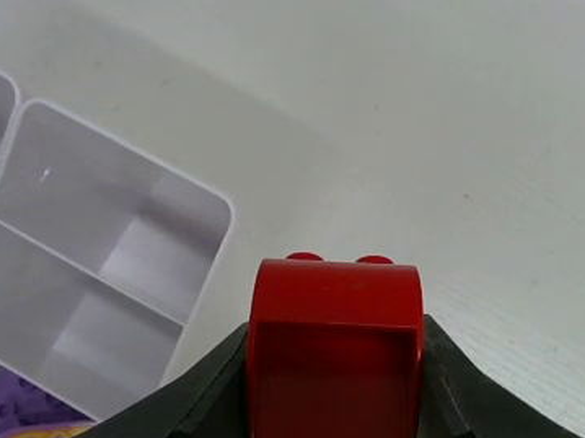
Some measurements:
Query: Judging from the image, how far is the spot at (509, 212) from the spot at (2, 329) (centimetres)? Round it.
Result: 27 cm.
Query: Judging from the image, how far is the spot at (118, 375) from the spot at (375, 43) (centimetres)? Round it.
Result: 24 cm.
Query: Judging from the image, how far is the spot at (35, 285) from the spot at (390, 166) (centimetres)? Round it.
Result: 20 cm.
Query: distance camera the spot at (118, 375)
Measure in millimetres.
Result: 355 mm.
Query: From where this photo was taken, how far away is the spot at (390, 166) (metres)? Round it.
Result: 0.37 m.
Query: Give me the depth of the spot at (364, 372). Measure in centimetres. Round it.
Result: 12 cm.
